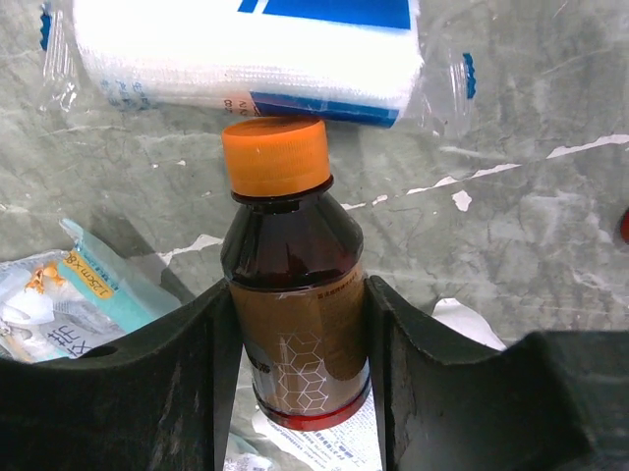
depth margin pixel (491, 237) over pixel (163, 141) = 26 millimetres
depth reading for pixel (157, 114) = 123 millimetres
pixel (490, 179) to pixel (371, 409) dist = 112 millimetres
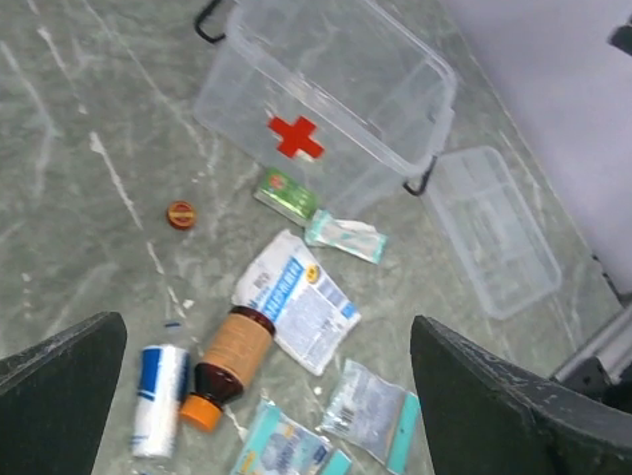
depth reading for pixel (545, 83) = 818 millimetres
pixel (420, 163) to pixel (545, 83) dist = 455 millimetres
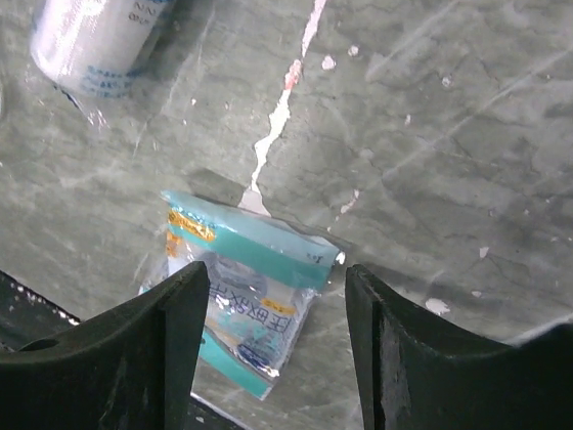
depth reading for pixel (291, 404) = 208 millimetres
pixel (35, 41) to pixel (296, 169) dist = 92 millimetres
